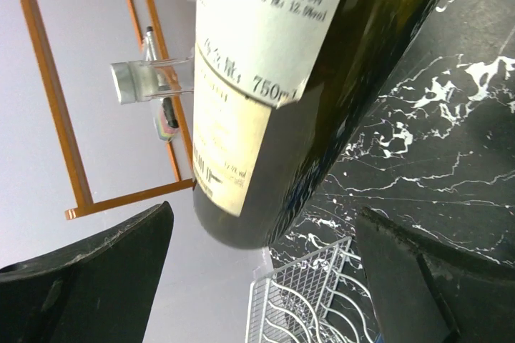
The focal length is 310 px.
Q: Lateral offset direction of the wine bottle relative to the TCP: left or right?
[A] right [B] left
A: A
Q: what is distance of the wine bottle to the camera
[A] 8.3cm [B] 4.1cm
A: A
